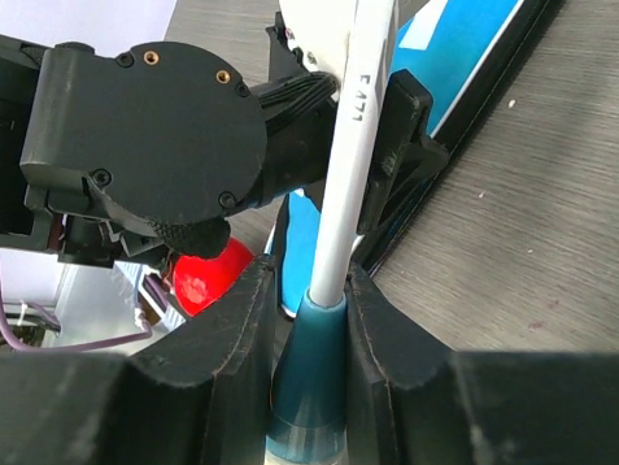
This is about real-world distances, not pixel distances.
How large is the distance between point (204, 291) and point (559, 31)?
12.73 inches

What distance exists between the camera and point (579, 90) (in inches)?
11.43

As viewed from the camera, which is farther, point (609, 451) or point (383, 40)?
point (383, 40)

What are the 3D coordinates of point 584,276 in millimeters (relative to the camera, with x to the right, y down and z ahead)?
(150, 24, 275)

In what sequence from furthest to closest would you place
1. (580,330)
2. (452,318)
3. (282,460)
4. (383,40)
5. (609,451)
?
(452,318) > (580,330) > (282,460) > (383,40) > (609,451)

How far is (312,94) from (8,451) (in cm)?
20.2

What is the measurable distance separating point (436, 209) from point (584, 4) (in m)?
0.154

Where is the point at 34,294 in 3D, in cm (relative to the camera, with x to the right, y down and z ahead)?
(-45.0, 10.0, 83.8)

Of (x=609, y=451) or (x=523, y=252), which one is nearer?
(x=609, y=451)

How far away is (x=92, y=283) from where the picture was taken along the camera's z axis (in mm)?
769

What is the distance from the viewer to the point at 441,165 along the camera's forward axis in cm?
30.9

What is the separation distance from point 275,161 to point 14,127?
4.12 inches

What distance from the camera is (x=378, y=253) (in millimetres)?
366

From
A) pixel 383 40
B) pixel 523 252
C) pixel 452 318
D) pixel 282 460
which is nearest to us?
pixel 383 40

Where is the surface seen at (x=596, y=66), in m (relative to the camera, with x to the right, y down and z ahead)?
(0.166, -0.096, 0.285)

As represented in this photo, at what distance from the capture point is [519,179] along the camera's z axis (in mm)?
310

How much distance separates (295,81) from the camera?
0.217 meters

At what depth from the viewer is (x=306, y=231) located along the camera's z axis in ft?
1.298

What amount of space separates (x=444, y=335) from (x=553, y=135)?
142 millimetres

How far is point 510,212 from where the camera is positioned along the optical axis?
311 millimetres

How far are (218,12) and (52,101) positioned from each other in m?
0.526

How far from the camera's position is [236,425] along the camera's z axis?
82 mm

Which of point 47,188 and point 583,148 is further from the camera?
point 583,148
